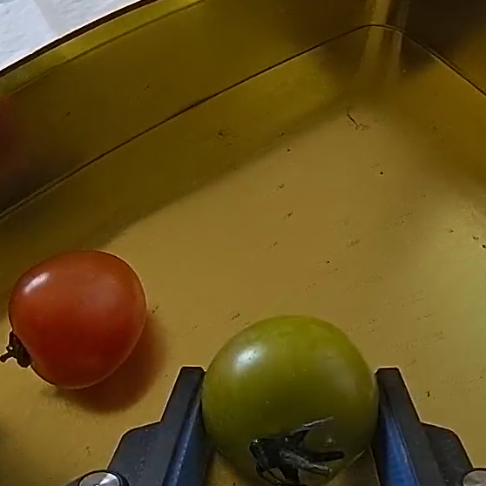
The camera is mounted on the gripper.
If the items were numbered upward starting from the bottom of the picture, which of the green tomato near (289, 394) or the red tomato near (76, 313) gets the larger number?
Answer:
the red tomato
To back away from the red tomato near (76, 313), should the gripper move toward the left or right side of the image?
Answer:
right
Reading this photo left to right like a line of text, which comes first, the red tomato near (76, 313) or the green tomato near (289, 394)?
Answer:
the red tomato
